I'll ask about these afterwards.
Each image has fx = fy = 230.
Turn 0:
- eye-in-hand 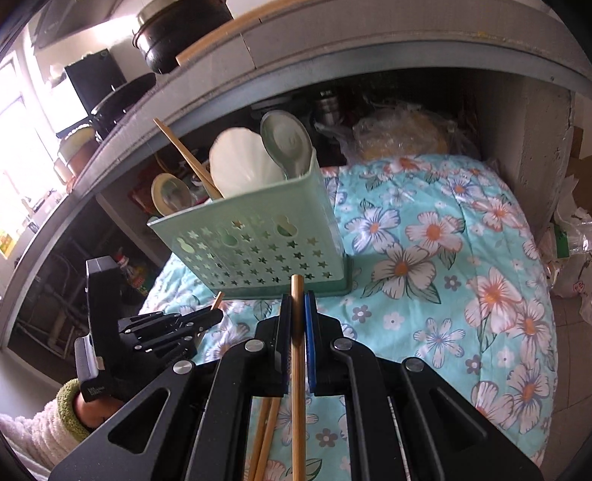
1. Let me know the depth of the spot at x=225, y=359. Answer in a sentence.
The estimated depth of the spot at x=225, y=359 from the camera is 0.069 metres.
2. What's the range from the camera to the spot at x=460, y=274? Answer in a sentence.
From the viewpoint of this photo, the spot at x=460, y=274 is 0.185 metres away.
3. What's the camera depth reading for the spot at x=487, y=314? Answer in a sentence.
From where the picture was taken, the spot at x=487, y=314 is about 0.145 metres away.
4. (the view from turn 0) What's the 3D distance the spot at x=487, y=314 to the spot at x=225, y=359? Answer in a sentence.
The distance separating the spot at x=487, y=314 and the spot at x=225, y=359 is roughly 0.209 metres.
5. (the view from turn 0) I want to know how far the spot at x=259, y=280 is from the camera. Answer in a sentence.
Looking through the camera, the spot at x=259, y=280 is about 0.252 metres away.
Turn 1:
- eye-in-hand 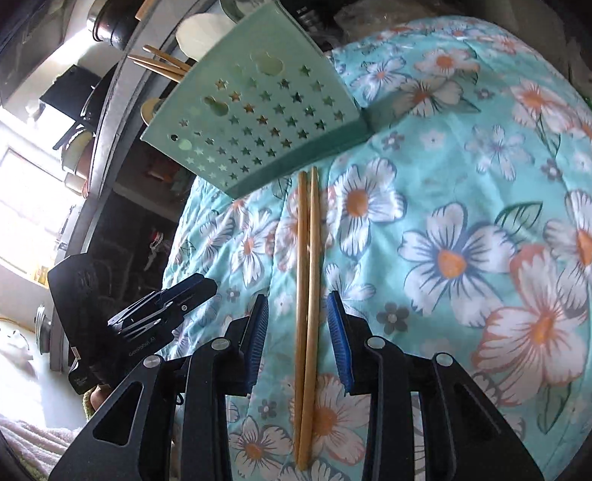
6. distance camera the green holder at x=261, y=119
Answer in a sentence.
The camera's distance to the green holder at x=261, y=119 comes out to 0.176 metres.
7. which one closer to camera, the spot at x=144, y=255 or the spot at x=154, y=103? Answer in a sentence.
Of the spot at x=144, y=255 and the spot at x=154, y=103, the lower depth value goes to the spot at x=154, y=103.
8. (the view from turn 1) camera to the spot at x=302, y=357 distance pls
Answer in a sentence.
The spot at x=302, y=357 sits 0.138 metres from the camera.
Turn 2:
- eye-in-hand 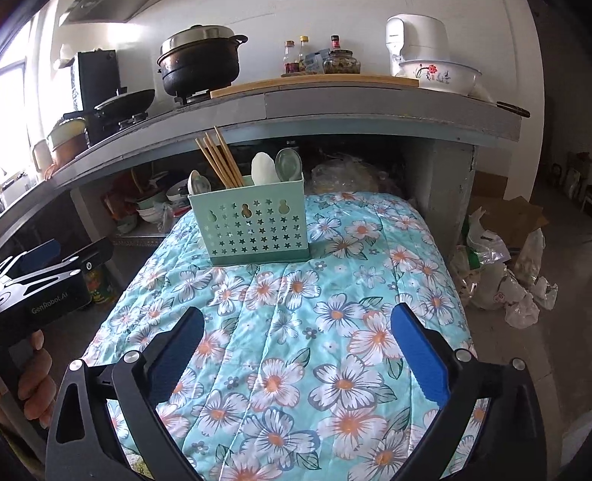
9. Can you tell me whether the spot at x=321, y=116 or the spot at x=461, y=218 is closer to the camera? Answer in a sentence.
Of the spot at x=461, y=218 and the spot at x=321, y=116, the one nearer the lens is the spot at x=321, y=116.
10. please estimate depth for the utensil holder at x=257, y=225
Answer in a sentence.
The range from the camera to the utensil holder at x=257, y=225 is 0.364 metres.
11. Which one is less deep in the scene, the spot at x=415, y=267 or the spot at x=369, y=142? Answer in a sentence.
Out of the spot at x=415, y=267 and the spot at x=369, y=142, closest to the camera is the spot at x=415, y=267.
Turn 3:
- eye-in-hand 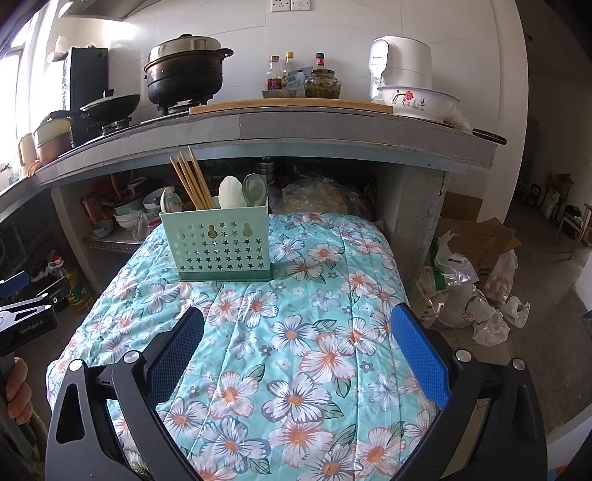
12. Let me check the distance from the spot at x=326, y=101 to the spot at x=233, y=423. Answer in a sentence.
The actual distance between the spot at x=326, y=101 and the spot at x=233, y=423 is close to 0.548 metres.
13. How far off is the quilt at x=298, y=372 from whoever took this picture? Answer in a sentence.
The camera sees the quilt at x=298, y=372 at a depth of 0.259 metres.
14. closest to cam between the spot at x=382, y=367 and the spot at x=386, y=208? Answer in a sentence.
Measured from the camera, the closer of the spot at x=382, y=367 and the spot at x=386, y=208 is the spot at x=382, y=367.
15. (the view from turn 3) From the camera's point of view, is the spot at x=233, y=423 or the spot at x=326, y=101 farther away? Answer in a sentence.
When the spot at x=326, y=101 and the spot at x=233, y=423 are compared by camera distance, the farther is the spot at x=326, y=101.
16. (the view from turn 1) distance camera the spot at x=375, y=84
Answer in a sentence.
The spot at x=375, y=84 appears at a camera distance of 0.192 metres.
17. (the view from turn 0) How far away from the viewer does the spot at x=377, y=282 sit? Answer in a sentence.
The distance from the camera to the spot at x=377, y=282 is 0.225 metres.
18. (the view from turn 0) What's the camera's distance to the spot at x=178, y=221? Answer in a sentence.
The depth of the spot at x=178, y=221 is 0.200 metres.
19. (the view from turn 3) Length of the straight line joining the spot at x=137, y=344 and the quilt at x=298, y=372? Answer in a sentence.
In the real scene, the spot at x=137, y=344 and the quilt at x=298, y=372 are separated by 0.248 metres, point to point.
